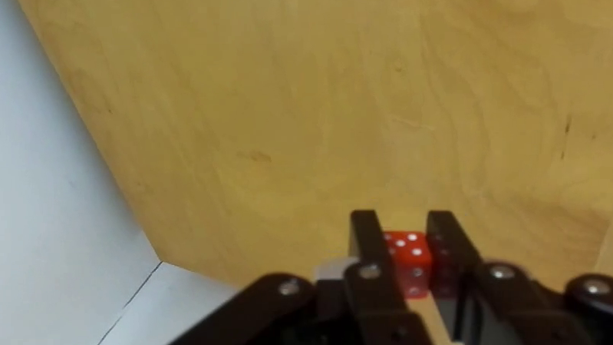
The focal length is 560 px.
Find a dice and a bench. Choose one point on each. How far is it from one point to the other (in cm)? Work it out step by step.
Dice: at (413, 261), depth: about 15.3 cm
Bench: at (338, 101), depth: about 31.9 cm
Gap in the image plane: about 6.9 cm
Depth gap = 31.9 - 15.3 = 16.6 cm
Distance = sqrt(gap in the image plane^2 + depth gap^2) = sqrt(6.9^2 + 16.6^2) = 18.0 cm
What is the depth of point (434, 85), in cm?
28.2
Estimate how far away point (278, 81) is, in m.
0.33
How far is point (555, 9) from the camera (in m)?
0.23
